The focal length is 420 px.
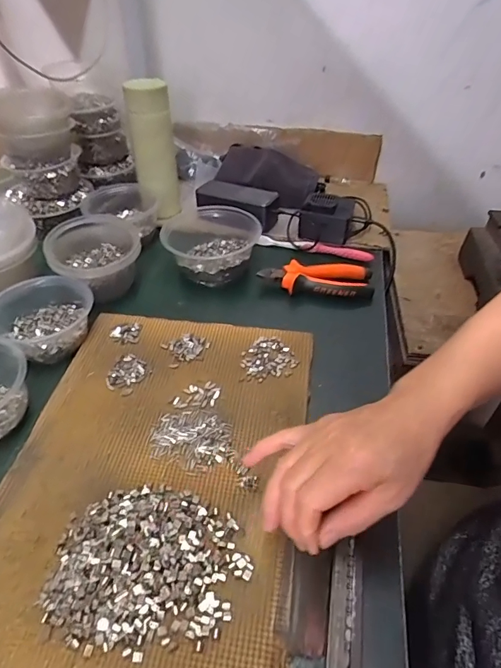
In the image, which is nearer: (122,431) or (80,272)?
(122,431)

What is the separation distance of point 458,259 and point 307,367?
1.137 feet

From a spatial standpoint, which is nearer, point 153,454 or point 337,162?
point 153,454

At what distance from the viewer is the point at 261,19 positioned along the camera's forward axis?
0.84 meters

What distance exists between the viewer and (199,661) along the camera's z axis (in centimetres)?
28.2

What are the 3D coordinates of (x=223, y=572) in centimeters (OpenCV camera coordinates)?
(-2.1, 17.9, 31.9)

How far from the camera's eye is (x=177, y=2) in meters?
0.96

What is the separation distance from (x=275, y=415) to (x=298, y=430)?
0.09 metres

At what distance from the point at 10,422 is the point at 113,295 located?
218 millimetres

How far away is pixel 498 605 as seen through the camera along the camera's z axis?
0.30 metres

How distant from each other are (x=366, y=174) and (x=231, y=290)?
421mm

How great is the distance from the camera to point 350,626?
0.908 feet

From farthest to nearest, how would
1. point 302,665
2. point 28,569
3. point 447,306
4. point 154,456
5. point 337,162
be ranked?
point 337,162 → point 447,306 → point 154,456 → point 28,569 → point 302,665

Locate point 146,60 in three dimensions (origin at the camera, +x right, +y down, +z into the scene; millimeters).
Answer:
(-178, -469, 727)

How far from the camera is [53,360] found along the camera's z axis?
0.48 m

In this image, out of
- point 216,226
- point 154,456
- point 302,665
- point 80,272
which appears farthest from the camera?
point 216,226

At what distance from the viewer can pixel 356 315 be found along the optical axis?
0.59m

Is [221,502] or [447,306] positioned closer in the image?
[221,502]

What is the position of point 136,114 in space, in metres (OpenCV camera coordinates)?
(-0.163, -0.314, 0.607)

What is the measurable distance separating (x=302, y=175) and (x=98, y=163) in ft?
1.16

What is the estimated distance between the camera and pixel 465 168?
82.1 centimetres

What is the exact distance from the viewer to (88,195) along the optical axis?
656 mm

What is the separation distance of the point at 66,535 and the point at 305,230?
1.635ft
